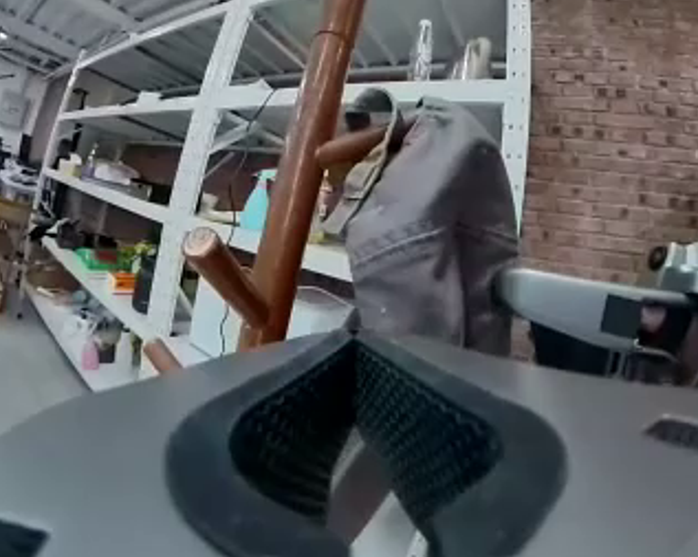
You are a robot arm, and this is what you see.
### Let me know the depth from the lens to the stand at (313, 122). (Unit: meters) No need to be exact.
0.20 m.

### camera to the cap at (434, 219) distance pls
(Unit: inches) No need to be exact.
6 in.

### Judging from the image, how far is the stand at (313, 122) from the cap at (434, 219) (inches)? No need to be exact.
4 in.

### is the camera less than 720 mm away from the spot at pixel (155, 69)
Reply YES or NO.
NO.

